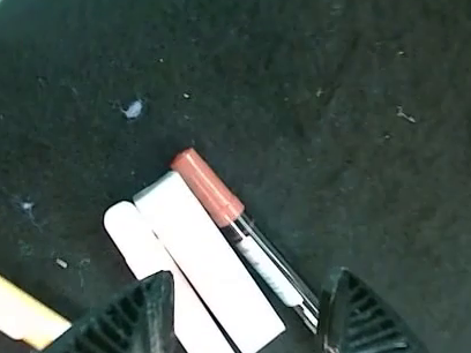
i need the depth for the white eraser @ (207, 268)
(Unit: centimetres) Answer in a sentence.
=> Looking through the camera, the white eraser @ (207, 268) is about 17.1 centimetres away.
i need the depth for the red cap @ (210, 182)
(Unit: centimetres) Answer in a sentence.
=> Looking through the camera, the red cap @ (210, 182) is about 17.2 centimetres away.
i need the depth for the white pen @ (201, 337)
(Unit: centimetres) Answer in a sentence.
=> Looking through the camera, the white pen @ (201, 337) is about 17.2 centimetres away.
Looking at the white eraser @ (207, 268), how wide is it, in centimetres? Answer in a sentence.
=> Width-wise, the white eraser @ (207, 268) comes in at 1.7 centimetres.
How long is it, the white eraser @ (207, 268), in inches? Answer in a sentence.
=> Measured end to end, the white eraser @ (207, 268) is approximately 2.6 inches.
